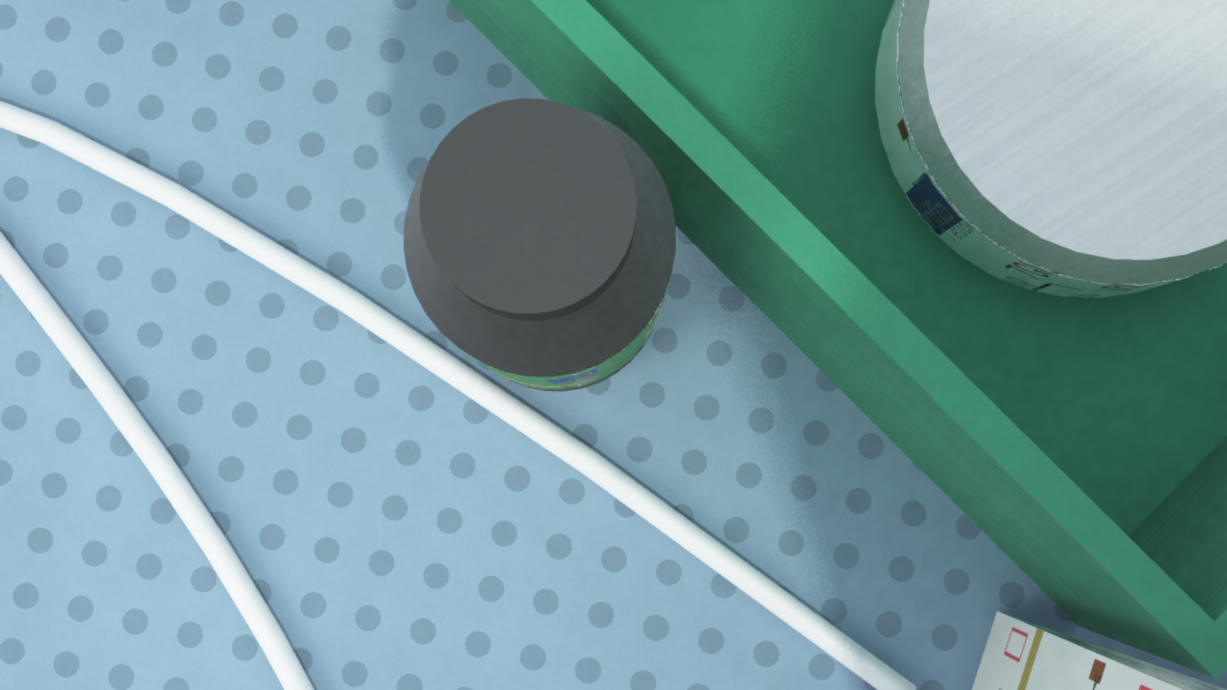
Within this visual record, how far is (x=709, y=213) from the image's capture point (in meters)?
0.284

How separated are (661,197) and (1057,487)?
0.078 m

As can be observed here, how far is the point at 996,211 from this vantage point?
0.294m

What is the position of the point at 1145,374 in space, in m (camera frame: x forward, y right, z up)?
(0.326, 0.108, -0.006)

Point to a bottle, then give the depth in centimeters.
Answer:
[541,242], 22.0 centimeters

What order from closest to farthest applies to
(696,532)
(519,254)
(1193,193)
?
(519,254), (1193,193), (696,532)

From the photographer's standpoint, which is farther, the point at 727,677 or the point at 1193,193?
the point at 727,677

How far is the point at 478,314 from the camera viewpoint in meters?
0.239

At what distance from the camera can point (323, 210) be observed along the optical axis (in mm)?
332

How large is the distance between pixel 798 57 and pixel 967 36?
45 mm

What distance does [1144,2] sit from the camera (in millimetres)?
296

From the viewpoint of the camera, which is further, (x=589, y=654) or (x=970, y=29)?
(x=589, y=654)

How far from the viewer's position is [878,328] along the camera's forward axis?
25.5 centimetres

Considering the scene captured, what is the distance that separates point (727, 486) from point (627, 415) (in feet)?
0.082

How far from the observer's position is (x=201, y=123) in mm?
333

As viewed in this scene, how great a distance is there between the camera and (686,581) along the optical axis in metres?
0.326

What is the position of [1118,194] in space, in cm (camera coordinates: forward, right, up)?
(29.3, 9.3, 2.8)

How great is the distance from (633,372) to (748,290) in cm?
2.9
